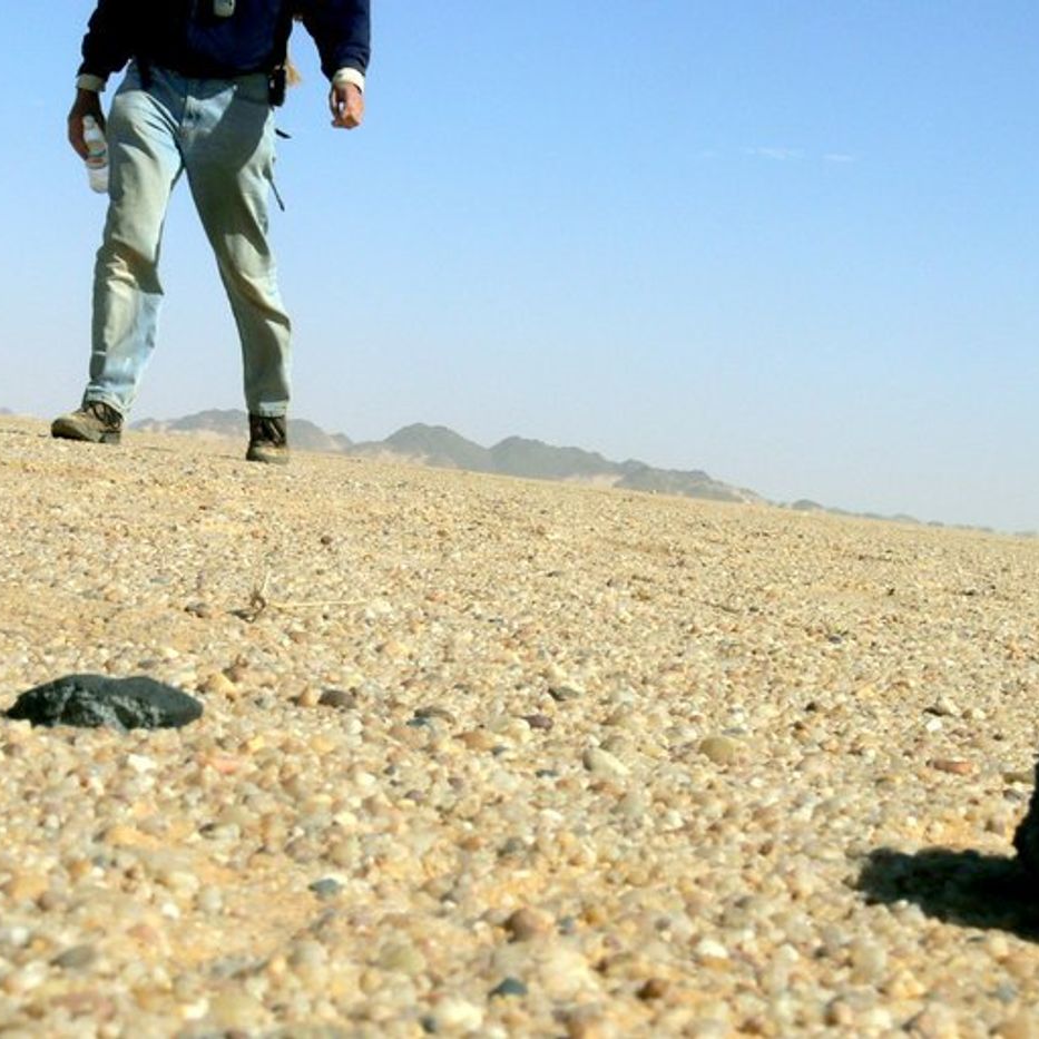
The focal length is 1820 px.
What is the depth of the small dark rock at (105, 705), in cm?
251.4
